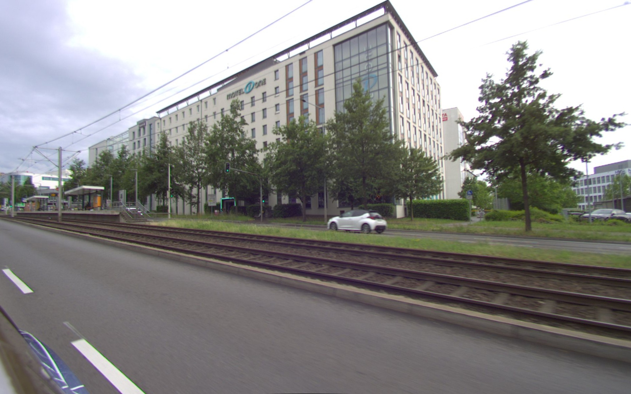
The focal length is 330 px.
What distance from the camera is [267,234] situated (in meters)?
16.9

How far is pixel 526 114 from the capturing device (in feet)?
60.6

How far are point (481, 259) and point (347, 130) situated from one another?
2033cm

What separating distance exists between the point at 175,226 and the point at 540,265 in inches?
866

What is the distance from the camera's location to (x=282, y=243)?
14.0m

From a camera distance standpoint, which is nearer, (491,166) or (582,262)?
(582,262)

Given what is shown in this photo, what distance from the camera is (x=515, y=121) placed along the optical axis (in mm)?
18677

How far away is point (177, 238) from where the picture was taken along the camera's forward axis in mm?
15882

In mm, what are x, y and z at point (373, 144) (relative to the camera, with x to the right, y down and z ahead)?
(4979, -3976, 26088)

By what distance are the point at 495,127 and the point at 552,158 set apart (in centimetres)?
389

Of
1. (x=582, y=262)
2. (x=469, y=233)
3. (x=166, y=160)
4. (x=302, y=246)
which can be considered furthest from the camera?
(x=166, y=160)

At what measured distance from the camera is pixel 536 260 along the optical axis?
29.4ft

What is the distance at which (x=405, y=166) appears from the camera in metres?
33.2

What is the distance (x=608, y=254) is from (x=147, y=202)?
8512cm

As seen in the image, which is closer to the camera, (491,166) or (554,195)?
(491,166)

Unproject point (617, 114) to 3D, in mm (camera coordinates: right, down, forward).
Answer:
(16107, -4180, 17237)

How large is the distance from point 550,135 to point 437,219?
18846 millimetres

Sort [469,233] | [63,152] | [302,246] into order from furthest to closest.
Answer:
[63,152] → [469,233] → [302,246]

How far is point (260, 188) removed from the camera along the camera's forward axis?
4314 centimetres

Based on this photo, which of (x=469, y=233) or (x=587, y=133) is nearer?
(x=587, y=133)

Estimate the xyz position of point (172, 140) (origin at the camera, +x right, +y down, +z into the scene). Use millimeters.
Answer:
(-30608, -12029, 72826)

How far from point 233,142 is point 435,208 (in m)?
26.0

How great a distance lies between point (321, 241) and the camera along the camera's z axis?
43.1ft
